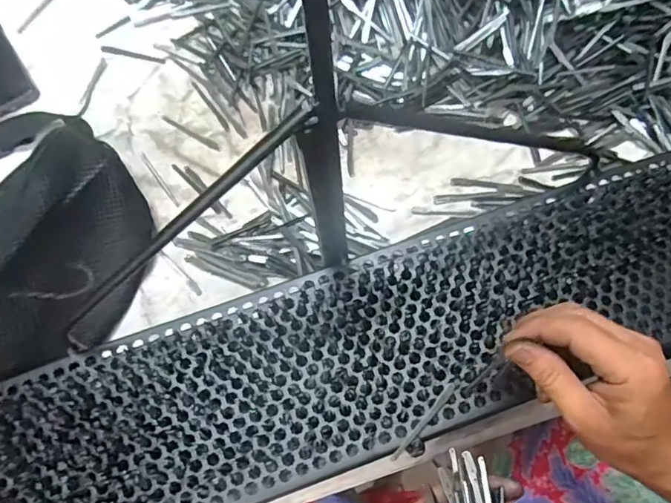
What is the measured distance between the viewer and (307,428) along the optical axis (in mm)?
346

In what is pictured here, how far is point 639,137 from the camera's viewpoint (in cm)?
50.5

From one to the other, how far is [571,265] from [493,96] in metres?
0.216

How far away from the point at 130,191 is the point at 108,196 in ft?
0.071

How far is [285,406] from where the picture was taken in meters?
0.353

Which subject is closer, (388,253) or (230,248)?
(388,253)

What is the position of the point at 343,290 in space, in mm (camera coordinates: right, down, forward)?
(6, 30, 387)

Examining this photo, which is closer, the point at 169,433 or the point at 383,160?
the point at 169,433

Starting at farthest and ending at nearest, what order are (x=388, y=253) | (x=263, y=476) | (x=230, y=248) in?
(x=230, y=248) → (x=388, y=253) → (x=263, y=476)

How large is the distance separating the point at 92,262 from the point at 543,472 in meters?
0.456

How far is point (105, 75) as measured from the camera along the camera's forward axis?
568mm

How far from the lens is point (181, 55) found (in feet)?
1.882

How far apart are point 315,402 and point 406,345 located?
0.246 feet

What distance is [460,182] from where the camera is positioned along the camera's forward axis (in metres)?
0.494

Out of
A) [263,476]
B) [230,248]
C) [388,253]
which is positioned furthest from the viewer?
[230,248]

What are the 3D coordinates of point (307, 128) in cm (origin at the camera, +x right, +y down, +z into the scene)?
(-1.2, -5.6, 25.8)

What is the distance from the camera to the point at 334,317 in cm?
37.8

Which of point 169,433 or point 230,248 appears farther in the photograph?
point 230,248

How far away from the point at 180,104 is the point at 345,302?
0.965 feet

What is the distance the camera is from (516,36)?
53.8 cm

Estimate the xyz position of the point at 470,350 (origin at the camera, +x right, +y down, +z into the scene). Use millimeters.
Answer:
(96, 71, 361)

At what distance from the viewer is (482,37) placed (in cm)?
54.2

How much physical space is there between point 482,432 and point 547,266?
0.144 m
